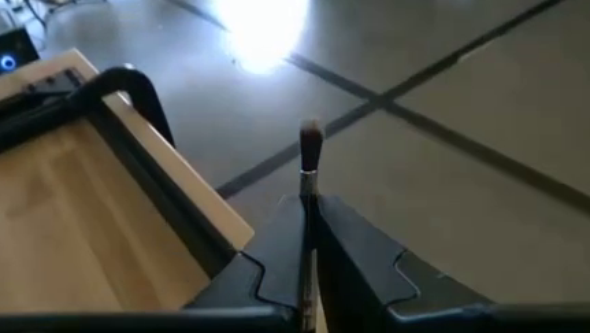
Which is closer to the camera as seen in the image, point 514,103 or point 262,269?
point 262,269

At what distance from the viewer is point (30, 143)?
0.413 meters

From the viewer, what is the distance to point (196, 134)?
6.013ft

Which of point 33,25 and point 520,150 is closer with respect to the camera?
point 520,150

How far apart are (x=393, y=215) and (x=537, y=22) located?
1.527 meters

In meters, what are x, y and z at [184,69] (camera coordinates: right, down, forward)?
(-0.576, -0.505, 2.271)

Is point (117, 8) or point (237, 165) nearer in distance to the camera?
point (237, 165)

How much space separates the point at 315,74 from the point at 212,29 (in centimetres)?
86.8

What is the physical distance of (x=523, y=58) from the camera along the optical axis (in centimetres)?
202.1

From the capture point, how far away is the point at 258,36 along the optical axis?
8.062 feet

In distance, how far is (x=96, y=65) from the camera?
7.952 ft

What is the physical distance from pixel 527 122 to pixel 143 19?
2319 mm

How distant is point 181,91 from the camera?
210.6 cm

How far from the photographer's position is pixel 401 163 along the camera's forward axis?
1.581 metres

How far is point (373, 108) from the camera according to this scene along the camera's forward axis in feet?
6.045

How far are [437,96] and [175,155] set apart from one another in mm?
1676

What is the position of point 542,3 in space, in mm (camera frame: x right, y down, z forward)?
(1338, -881, 2409)
